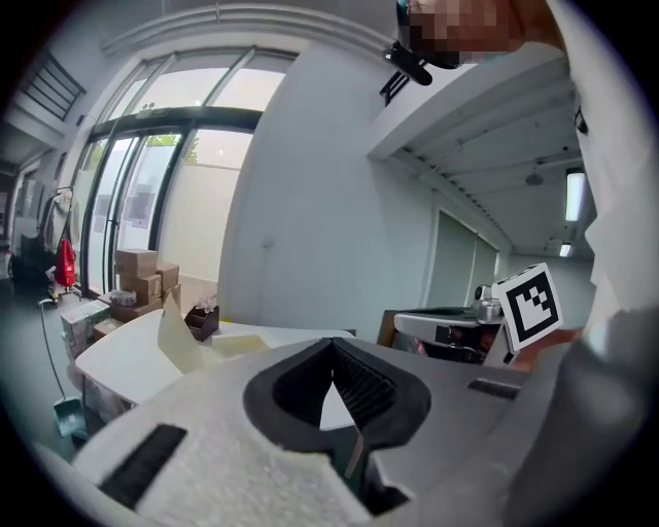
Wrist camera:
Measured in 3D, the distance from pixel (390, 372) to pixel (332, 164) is 1.7 m.
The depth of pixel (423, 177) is 1.7 m.
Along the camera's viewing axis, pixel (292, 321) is 1.4 m out.
